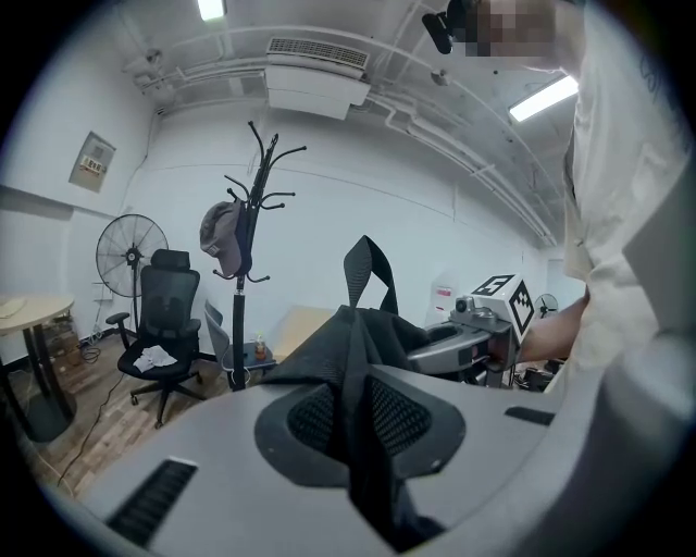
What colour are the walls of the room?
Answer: The walls are white.
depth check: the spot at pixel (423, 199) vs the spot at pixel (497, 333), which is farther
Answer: the spot at pixel (423, 199)
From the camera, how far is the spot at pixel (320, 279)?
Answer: about 1.65 metres
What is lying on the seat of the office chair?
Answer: A crumpled white cloth is lying on the seat of the office chair.
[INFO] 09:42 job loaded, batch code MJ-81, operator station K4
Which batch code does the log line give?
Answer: MJ-81
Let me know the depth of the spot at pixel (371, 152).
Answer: about 1.68 metres
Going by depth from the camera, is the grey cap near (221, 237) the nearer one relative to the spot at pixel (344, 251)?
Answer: yes
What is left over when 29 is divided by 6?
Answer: The remainder is 5.
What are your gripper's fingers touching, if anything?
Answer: They are touching a piece of black fabric with a strap-like loop.
